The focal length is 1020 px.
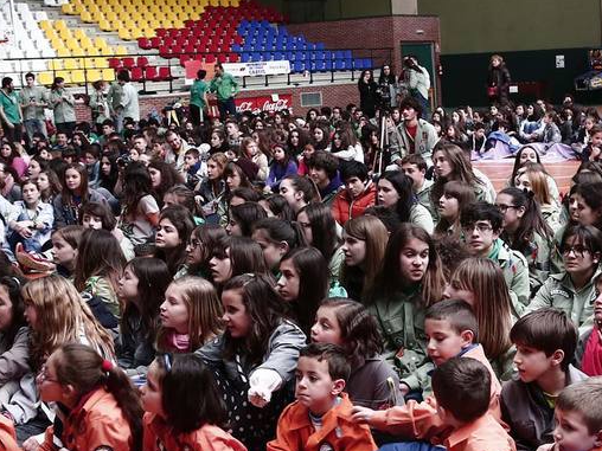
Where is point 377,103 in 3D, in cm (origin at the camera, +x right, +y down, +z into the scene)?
(161, -251, 2139)

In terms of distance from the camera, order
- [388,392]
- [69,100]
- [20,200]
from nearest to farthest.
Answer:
[388,392] → [20,200] → [69,100]

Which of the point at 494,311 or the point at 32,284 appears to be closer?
the point at 494,311

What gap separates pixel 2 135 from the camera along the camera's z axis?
721 inches

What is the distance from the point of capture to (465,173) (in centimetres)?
778

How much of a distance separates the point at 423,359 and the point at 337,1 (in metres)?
25.3

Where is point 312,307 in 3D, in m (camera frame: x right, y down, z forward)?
(0.07, 0.44, 5.50)

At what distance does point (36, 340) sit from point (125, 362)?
0.74 meters

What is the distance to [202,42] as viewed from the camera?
27430 millimetres

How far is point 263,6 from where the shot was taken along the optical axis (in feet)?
103

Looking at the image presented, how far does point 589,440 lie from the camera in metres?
3.56

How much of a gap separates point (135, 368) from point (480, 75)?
73.3 feet

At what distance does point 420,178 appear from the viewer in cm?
876

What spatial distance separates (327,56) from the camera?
2784 cm

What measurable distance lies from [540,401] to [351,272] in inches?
72.6

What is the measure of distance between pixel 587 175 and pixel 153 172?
461 centimetres

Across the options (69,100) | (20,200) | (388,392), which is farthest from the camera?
(69,100)

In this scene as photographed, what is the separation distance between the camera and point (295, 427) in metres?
4.44

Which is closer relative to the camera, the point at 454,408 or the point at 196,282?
the point at 454,408

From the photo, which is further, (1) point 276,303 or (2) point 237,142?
(2) point 237,142

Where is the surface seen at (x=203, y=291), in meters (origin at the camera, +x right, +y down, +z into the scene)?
(-0.48, 0.34, 5.30)

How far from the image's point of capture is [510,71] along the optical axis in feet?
86.6

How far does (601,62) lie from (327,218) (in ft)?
64.4
